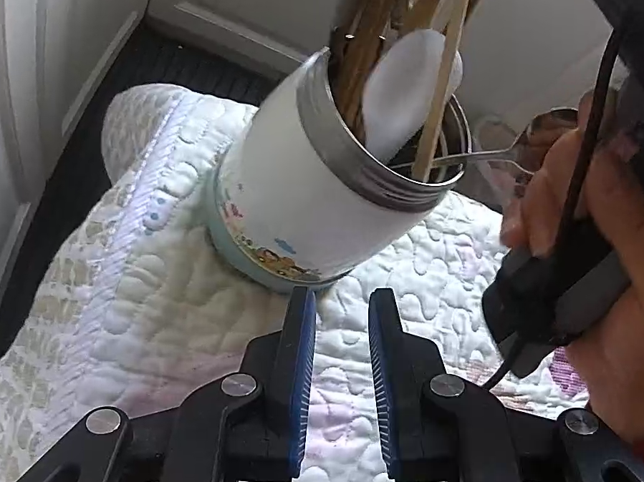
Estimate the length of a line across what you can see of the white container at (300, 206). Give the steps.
Actual size ≈ 8.6 cm
Edges: (246, 130), (385, 246)
Size in the image = √((385 - 246)² + (246 - 130)²) = 181 px
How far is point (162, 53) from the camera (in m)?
0.861
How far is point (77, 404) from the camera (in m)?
0.169
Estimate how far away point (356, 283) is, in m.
0.286
